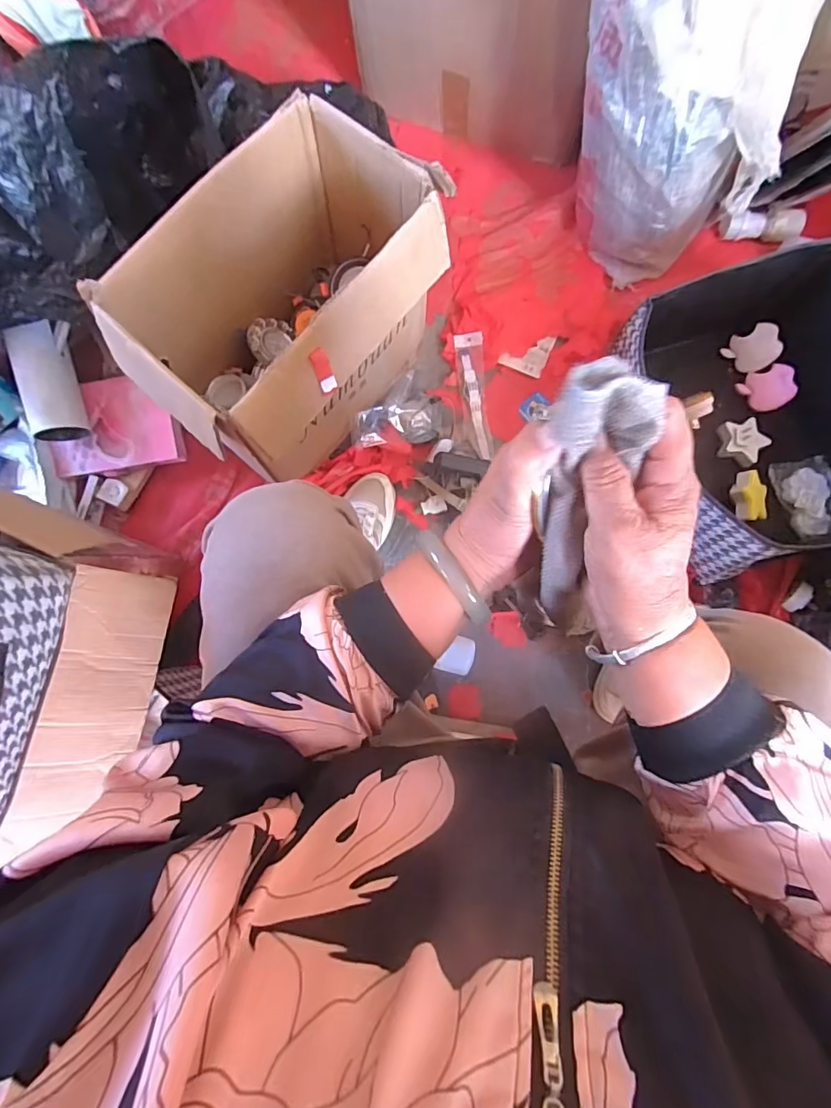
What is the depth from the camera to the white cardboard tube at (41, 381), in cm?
71.6
